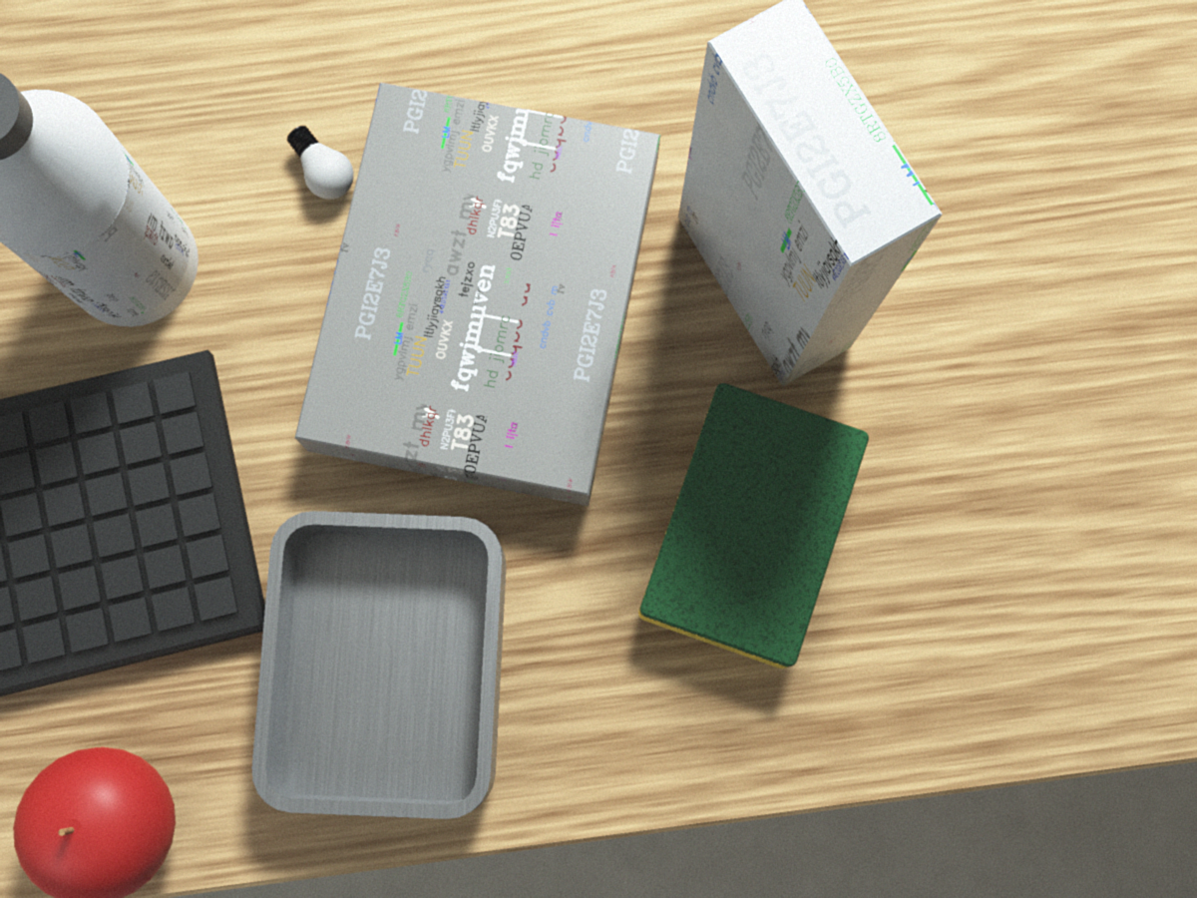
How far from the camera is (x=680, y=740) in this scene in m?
0.64

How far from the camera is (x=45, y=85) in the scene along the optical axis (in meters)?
0.69

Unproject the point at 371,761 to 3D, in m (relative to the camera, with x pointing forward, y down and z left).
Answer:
(0.632, 0.137, 0.099)

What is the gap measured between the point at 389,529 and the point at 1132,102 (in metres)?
0.41

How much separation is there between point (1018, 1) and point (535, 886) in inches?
37.35

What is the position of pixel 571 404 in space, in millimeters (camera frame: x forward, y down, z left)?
(631, -19, 12)

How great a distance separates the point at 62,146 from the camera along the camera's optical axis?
21.08 inches

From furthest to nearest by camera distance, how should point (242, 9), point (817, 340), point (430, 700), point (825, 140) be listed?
1. point (242, 9)
2. point (430, 700)
3. point (817, 340)
4. point (825, 140)

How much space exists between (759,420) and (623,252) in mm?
96

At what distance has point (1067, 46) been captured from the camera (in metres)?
0.70

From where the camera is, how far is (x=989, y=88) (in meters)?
0.69

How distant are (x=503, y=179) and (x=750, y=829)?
34.96 inches

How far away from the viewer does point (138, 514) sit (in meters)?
0.64

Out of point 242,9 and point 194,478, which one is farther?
point 242,9

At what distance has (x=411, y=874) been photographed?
1363 millimetres

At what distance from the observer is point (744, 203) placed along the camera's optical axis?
56.7 centimetres

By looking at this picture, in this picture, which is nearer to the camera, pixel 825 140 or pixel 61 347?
pixel 825 140
